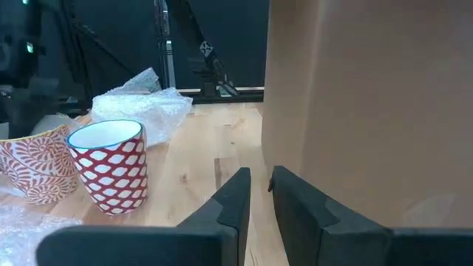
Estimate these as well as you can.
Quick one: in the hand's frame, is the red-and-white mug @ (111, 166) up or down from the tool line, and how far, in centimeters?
The gripper should go 7.6 centimeters down.
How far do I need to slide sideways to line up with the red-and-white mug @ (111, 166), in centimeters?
Maybe 15.7 centimeters to the left.
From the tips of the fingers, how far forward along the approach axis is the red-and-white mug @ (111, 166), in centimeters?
Approximately 14.8 centimeters.
